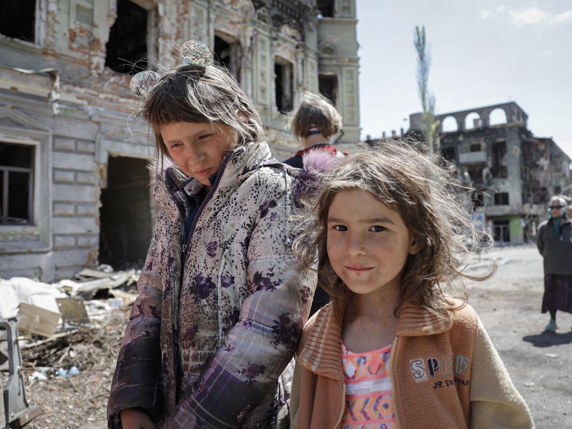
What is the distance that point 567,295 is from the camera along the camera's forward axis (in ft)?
18.7

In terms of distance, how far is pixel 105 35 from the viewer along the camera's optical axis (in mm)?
9661

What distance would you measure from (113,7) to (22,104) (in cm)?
342

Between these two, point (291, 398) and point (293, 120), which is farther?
point (293, 120)

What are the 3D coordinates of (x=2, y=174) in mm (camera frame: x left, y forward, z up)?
(6717, 9573, 946)

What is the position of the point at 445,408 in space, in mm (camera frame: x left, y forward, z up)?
(-446, 1094, -541)

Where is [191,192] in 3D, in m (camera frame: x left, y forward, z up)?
(0.35, 1.49, 0.08)

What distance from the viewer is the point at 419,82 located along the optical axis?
15.0 meters

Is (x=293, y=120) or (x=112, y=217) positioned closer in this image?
(x=293, y=120)

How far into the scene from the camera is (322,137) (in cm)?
281

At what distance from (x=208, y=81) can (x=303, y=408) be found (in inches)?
43.9

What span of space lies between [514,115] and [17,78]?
4218 centimetres

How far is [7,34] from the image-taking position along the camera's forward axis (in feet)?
39.5

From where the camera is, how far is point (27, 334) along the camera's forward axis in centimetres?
488

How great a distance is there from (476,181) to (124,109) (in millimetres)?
37773

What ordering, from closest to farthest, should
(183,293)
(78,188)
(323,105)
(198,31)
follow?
(183,293)
(323,105)
(78,188)
(198,31)

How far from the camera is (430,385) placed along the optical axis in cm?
111

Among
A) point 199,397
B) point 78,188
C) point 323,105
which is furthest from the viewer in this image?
point 78,188

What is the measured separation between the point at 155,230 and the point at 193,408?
70 centimetres

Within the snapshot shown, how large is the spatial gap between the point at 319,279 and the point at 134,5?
1333 centimetres

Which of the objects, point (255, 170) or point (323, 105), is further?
point (323, 105)

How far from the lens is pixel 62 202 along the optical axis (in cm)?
889

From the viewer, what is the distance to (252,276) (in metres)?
1.16
